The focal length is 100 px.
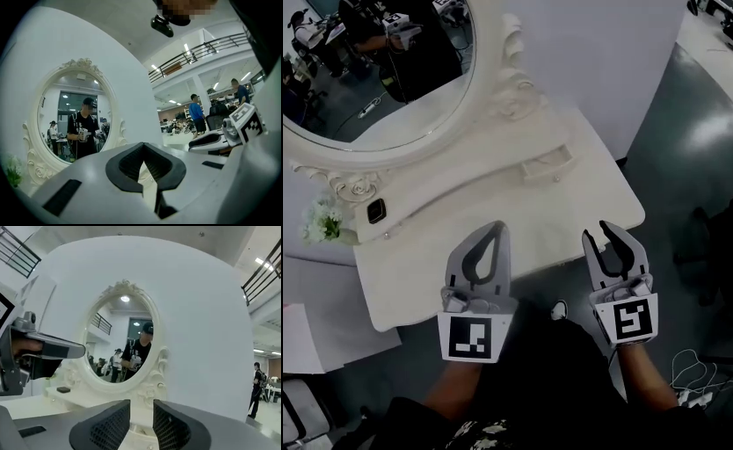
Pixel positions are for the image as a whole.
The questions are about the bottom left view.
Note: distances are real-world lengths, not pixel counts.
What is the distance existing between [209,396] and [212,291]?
619 mm

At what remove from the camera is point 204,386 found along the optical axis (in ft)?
1.334

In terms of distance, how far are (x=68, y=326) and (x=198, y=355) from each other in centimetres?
87.6

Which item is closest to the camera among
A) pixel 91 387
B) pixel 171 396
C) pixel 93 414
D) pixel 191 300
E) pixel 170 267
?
pixel 93 414

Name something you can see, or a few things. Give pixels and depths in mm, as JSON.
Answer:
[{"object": "drawer", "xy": [145, 438], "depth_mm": 229}]

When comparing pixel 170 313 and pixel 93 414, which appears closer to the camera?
pixel 93 414

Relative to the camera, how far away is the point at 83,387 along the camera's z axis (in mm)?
489

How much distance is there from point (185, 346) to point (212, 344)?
0.153 meters

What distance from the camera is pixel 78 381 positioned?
1.650 ft

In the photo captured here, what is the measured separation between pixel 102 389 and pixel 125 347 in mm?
266

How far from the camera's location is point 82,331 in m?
0.602

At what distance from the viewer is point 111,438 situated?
0.200 ft

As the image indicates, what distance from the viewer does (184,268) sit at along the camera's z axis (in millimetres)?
621

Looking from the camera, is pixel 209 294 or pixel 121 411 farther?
pixel 209 294

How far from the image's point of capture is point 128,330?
22.85 inches

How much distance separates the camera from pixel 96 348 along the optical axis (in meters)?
0.585

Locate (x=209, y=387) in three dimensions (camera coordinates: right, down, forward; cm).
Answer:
(34.6, 23.8, 40.0)

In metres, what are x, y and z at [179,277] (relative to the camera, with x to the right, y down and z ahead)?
(0.252, -0.404, 0.598)
